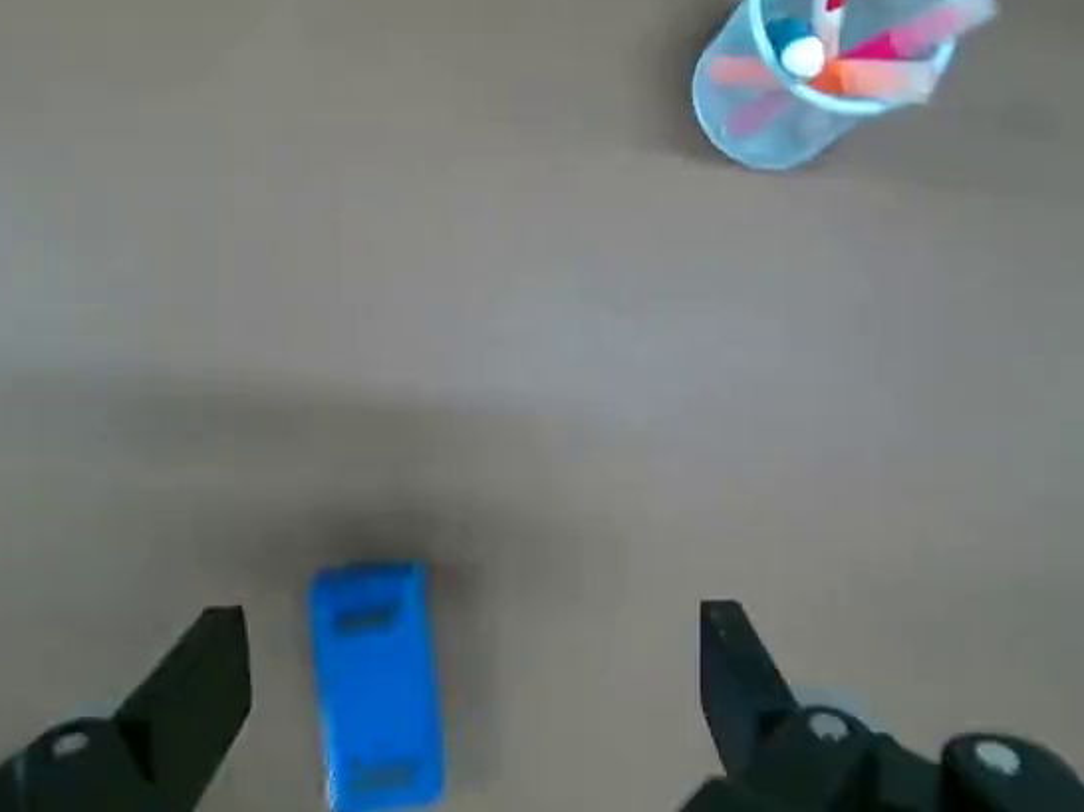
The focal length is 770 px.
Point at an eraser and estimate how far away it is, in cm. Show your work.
Location: (376, 681)
Endpoints: (313, 694), (437, 679)
Size in the image = sqrt((437 - 313)^2 + (694 - 679)^2) = 125 px
Physical size ≈ 5.7 cm
Distance = focal length * physical size / size in the image = 770 * 5.7 / 125 = 35.1 cm
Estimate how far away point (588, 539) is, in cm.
39.2
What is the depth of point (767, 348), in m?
0.40
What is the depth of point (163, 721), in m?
0.11
